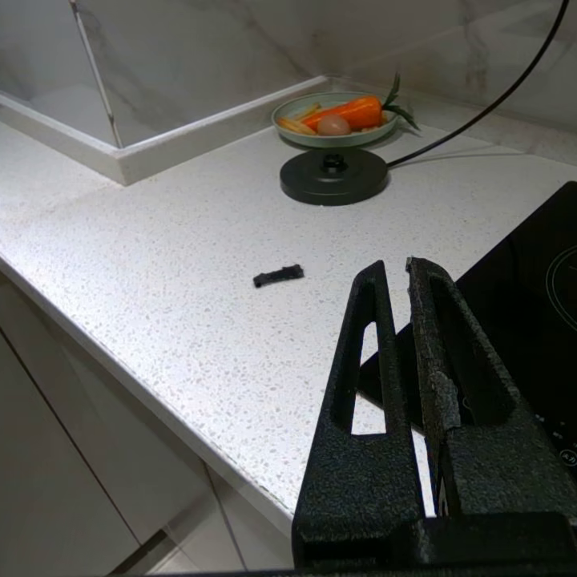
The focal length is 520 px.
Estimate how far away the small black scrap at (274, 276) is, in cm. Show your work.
Real size ~ 5.0 cm
Edge pixels: (253, 281), (302, 270)
Size in pixels = sqrt((302 - 253)**2 + (281 - 270)**2) = 50 px
Distance = focal length * real size / size in pixels = 520 * 5.0 / 50 = 52.0 cm
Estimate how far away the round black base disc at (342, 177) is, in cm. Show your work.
Real size ~ 13.7 cm
Edge pixels: (280, 177), (387, 177)
Size in pixels = 387 - 280 = 107 px
Distance = focal length * real size / size in pixels = 520 * 13.7 / 107 = 66.6 cm
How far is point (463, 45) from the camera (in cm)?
73.0
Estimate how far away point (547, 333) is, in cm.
44.0
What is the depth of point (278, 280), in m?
0.515
